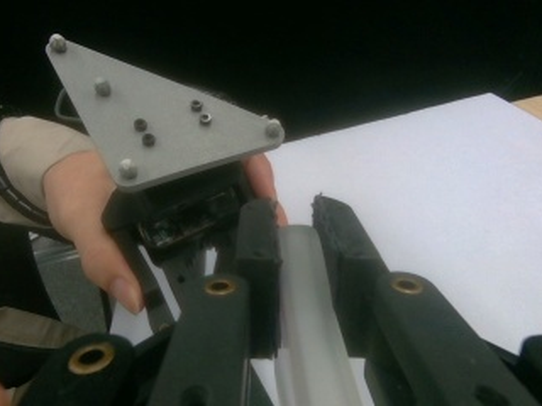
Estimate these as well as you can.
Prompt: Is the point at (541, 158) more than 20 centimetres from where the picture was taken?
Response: Yes

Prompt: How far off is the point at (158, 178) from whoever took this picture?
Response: 12.1 centimetres

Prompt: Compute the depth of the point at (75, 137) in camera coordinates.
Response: 23.1 centimetres

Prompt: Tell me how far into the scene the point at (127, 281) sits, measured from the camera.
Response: 15.3 centimetres

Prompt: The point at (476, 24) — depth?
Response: 103.8 centimetres

